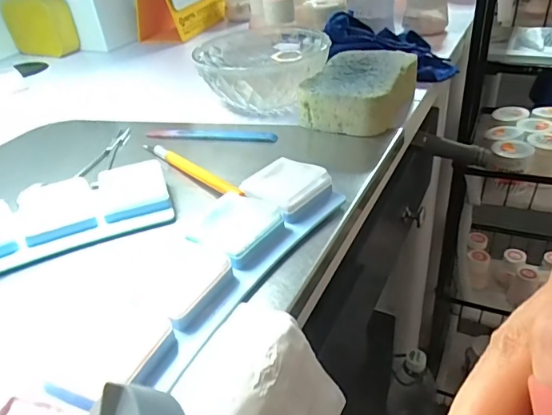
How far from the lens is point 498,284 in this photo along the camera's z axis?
855mm

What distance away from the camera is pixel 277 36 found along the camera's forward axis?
462mm

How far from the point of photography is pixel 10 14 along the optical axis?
0.64 m

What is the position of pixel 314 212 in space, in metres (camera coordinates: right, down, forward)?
(0.023, 0.003, 0.274)

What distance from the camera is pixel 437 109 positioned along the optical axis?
1.997ft

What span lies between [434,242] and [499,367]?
77.7 centimetres

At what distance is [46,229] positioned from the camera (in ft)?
0.91

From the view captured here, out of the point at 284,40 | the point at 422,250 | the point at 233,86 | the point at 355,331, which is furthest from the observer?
the point at 355,331

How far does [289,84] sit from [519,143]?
44.6cm

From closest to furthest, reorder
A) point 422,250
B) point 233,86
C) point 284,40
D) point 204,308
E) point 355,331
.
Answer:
point 204,308 → point 233,86 → point 284,40 → point 422,250 → point 355,331

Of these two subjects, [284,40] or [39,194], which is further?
[284,40]

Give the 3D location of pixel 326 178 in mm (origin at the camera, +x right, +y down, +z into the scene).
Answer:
(31, -18, 285)

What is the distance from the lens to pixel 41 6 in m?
0.60

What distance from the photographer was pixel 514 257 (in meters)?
0.85

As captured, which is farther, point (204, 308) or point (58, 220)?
point (58, 220)

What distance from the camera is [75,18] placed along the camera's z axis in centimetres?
64.0

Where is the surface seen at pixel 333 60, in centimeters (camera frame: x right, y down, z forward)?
(5.2, -13.4, 42.4)

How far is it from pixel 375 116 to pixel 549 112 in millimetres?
537

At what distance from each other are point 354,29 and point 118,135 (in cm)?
26.6

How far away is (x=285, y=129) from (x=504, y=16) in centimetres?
36.1

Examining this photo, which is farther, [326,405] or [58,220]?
[58,220]

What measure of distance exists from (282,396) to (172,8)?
57.6 cm

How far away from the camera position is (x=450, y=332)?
42.15 inches
